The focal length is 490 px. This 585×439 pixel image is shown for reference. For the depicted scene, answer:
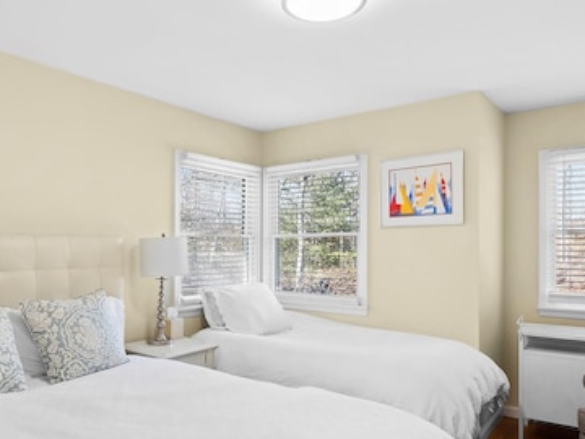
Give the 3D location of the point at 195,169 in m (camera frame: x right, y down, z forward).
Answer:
(-0.80, -0.40, 3.96)

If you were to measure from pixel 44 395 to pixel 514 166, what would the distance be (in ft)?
12.4

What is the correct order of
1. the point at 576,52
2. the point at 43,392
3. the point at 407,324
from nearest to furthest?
the point at 43,392
the point at 576,52
the point at 407,324

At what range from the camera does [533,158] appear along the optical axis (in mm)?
4046

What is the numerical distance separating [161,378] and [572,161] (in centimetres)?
343

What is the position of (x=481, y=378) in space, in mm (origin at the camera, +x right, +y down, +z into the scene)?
(1133, 962, 2959)

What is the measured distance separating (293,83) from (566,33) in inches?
61.3

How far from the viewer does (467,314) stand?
3.48m

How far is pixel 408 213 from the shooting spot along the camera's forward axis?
380 centimetres

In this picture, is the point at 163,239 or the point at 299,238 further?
the point at 299,238

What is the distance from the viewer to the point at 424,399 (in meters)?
2.55

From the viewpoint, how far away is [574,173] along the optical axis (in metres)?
3.91

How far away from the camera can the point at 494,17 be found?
8.13ft

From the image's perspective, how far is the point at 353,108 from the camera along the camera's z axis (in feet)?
13.0

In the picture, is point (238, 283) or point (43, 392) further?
point (238, 283)

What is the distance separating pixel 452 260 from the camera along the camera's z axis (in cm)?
359

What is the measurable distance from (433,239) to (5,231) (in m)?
2.87

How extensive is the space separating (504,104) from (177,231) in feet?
8.83

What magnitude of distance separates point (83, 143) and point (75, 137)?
0.22ft

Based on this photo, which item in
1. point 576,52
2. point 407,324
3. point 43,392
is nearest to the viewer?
point 43,392

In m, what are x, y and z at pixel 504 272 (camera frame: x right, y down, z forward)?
(1.72, 0.44, 4.10)

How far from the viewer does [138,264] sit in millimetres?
3391

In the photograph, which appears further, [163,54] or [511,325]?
[511,325]
